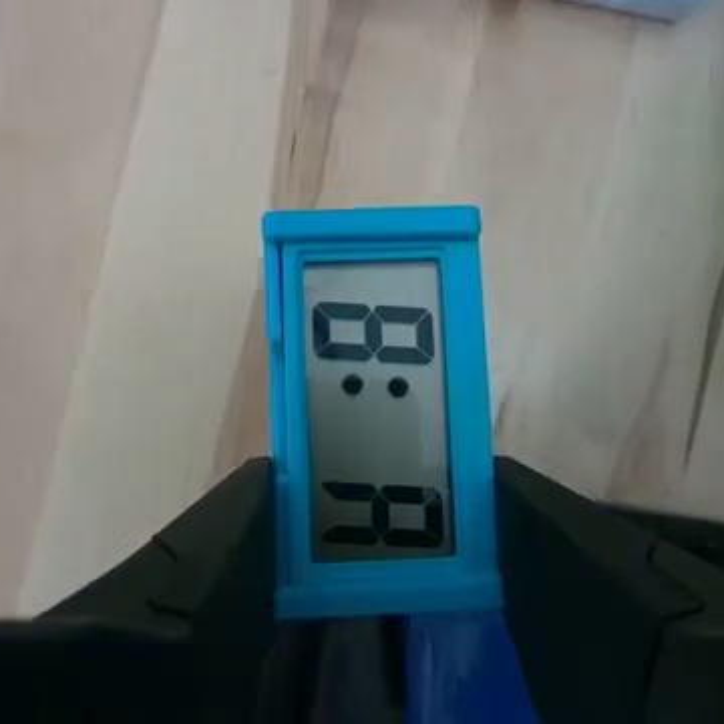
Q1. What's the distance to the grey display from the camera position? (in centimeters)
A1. 9.6

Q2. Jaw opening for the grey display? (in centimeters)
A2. 2.0

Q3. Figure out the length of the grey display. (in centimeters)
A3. 4.2

